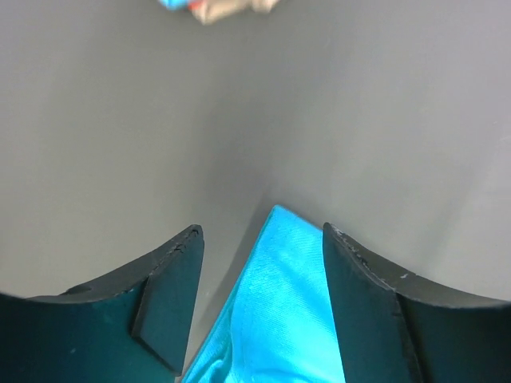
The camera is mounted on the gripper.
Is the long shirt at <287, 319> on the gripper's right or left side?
right
